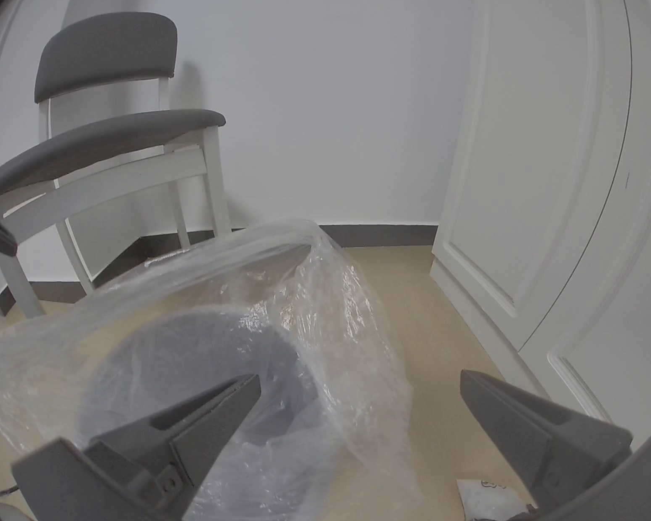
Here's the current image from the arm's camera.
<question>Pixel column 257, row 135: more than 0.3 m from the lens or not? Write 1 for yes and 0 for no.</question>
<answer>1</answer>
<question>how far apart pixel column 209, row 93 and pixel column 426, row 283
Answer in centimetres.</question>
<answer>89.8 cm.</answer>
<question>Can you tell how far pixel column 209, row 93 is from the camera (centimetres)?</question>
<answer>52.6 cm.</answer>
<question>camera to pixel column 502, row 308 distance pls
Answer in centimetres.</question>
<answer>34.7 cm.</answer>
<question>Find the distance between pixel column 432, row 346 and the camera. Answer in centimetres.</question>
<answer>43.7 cm.</answer>
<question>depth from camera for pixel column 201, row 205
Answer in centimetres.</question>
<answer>70.0 cm.</answer>
